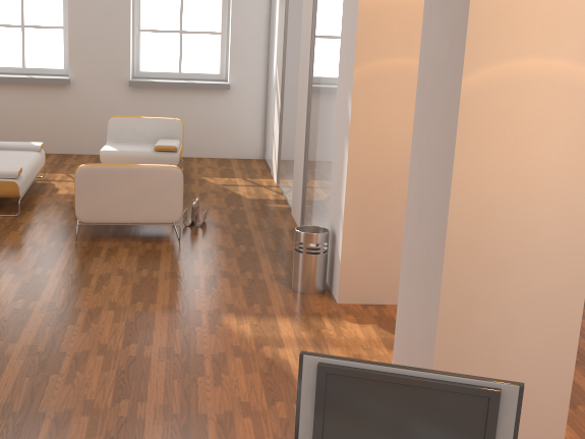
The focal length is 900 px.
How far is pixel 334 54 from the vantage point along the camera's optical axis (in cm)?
689

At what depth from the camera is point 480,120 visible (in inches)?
147

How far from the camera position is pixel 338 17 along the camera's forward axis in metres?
6.76

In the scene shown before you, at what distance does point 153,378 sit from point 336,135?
8.22 ft

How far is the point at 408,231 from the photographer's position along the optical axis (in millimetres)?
4448

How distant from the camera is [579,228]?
388cm

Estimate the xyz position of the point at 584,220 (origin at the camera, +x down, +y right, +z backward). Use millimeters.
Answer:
(7, 1218, -3879)

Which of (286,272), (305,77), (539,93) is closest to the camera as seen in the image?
(539,93)

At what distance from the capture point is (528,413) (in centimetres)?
406

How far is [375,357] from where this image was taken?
538 centimetres

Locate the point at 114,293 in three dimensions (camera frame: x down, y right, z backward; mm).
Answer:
(522, -1252, -6265)

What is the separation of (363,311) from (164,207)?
2.26m

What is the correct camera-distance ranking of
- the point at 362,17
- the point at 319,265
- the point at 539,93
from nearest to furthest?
the point at 539,93 < the point at 362,17 < the point at 319,265

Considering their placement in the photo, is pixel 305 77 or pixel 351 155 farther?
pixel 305 77

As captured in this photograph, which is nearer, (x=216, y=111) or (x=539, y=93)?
(x=539, y=93)

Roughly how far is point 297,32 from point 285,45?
1.08 metres

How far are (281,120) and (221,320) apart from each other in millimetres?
4886

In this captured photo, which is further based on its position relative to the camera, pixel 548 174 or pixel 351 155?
pixel 351 155

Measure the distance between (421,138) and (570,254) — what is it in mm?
855

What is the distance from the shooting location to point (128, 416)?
4.39 metres

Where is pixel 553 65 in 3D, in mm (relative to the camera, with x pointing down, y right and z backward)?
(-611, 1039, -3713)

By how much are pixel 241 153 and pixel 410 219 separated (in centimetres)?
802

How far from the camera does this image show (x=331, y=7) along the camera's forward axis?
7097mm
